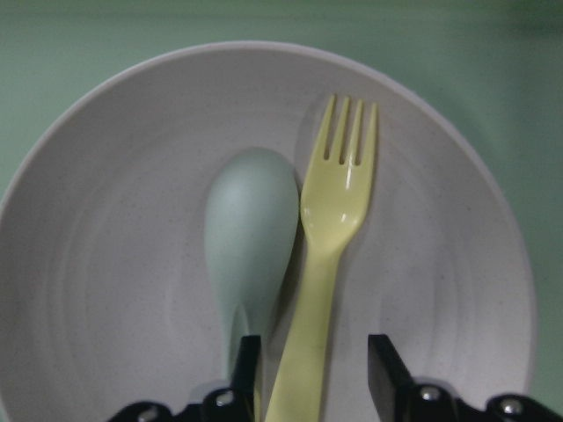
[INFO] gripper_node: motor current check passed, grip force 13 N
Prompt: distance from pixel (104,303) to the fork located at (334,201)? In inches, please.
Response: 4.1

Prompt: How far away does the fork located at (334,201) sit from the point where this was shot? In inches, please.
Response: 6.2

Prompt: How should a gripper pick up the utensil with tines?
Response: Grip it gently across the handle, keeping clear of the tines.

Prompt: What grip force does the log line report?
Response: The log line reports a grip force of 13 N.

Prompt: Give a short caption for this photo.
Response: Plastic cutlery on a round dish

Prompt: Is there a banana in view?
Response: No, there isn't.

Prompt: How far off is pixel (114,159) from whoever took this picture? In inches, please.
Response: 6.1

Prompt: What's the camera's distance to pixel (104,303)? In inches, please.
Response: 6.7

